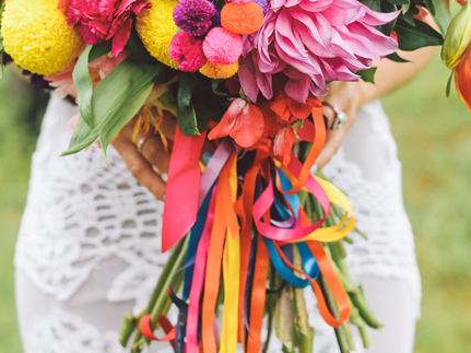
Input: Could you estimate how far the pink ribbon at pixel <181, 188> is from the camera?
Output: That's 49.2 inches.
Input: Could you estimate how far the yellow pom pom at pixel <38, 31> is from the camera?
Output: That's 45.1 inches.
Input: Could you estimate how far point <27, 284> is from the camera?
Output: That's 61.7 inches.
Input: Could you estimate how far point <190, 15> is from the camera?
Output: That's 43.2 inches.
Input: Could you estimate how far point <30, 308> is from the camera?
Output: That's 61.8 inches.
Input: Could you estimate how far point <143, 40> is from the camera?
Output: That's 45.7 inches.
